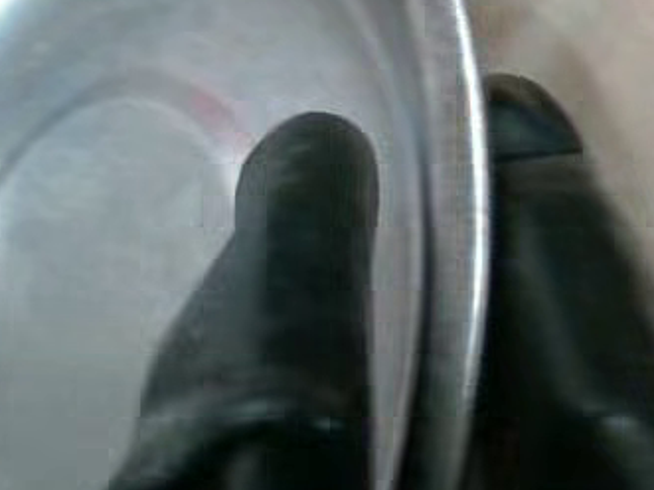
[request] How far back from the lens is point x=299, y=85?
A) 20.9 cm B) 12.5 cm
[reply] B
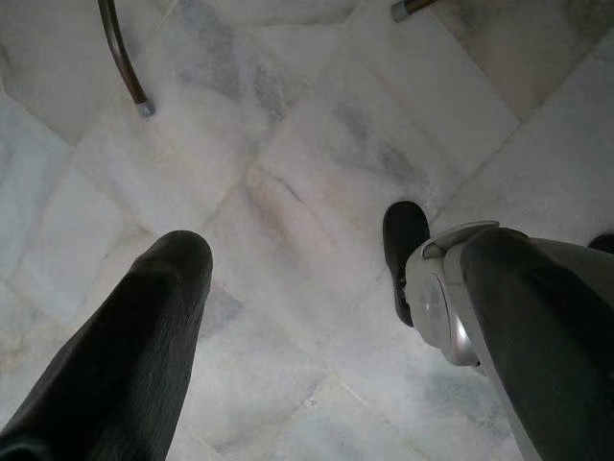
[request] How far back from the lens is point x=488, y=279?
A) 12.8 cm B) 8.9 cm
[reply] B
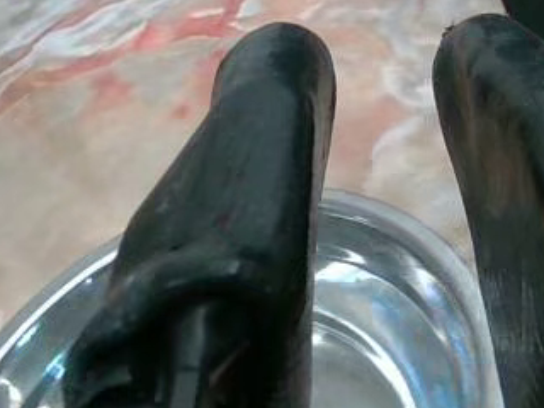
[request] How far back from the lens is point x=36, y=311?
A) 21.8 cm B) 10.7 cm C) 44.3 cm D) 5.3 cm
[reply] A
